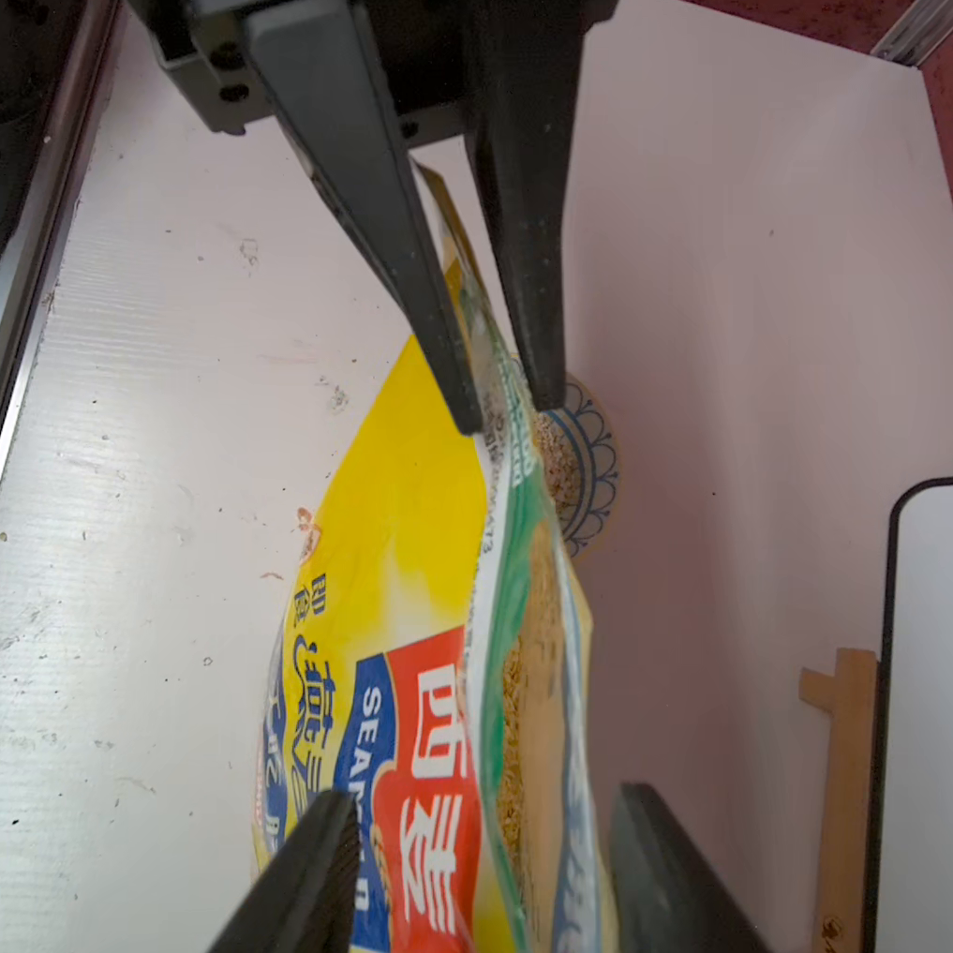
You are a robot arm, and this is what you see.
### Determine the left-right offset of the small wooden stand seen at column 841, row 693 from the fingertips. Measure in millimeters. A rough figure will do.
Right: 207 millimeters.

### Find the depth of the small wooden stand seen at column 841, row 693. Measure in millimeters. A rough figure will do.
363 millimeters.

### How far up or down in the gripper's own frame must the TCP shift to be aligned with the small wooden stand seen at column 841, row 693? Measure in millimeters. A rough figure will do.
Down: 184 millimeters.

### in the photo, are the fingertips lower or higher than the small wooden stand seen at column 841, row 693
Lower.

